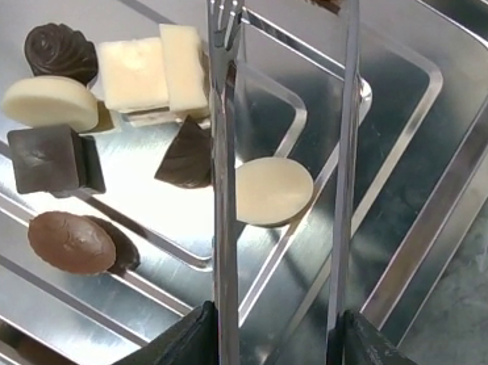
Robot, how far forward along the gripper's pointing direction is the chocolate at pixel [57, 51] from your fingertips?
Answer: About 11.9 centimeters along the axis.
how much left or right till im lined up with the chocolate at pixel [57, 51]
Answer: 9.6 centimeters left.
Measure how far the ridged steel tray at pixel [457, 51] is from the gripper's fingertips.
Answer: Estimated at 15.7 centimeters.
